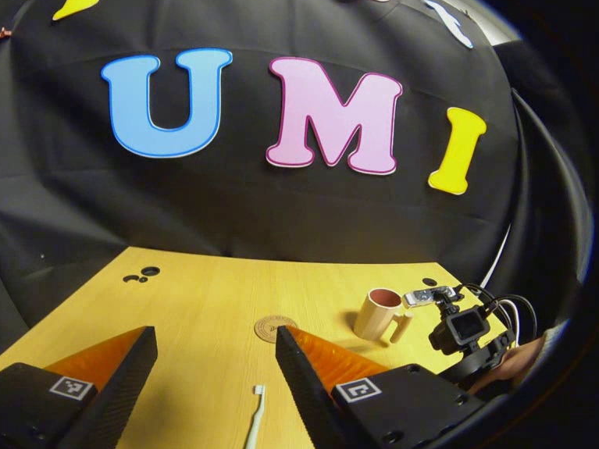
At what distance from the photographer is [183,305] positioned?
47.5 centimetres

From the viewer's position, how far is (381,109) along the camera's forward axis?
54.9cm

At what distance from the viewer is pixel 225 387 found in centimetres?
29.9

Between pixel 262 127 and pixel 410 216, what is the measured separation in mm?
499

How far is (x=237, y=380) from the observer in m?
0.320

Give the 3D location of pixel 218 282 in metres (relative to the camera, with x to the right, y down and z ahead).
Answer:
(-0.201, 0.170, 0.598)

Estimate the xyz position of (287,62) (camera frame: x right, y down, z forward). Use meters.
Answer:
(0.008, -0.410, 0.458)

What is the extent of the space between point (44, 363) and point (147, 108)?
63.1 centimetres

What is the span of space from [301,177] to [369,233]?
277 millimetres

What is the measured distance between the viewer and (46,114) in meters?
0.331

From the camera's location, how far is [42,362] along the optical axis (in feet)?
0.583

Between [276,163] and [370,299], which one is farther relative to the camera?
[276,163]

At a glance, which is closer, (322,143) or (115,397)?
(115,397)

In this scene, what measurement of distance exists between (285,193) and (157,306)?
41.7 centimetres

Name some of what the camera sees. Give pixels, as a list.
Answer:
- toothbrush [254,428]

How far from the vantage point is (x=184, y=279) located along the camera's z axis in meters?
0.570

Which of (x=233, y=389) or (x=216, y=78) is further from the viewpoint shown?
(x=216, y=78)

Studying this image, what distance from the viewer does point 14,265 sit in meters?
0.345
